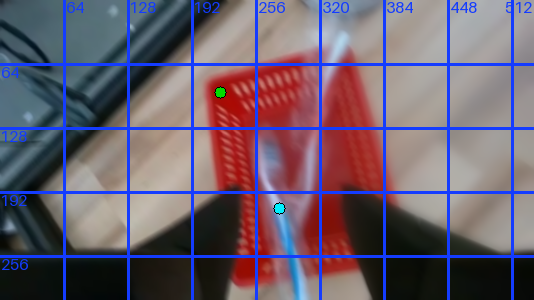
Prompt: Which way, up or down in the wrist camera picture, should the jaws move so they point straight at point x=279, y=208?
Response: down

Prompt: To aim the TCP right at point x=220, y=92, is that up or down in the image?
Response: up

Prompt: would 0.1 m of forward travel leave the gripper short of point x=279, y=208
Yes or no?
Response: no

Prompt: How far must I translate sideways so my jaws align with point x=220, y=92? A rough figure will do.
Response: left 0.05 m

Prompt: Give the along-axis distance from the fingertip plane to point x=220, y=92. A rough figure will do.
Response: 0.12 m

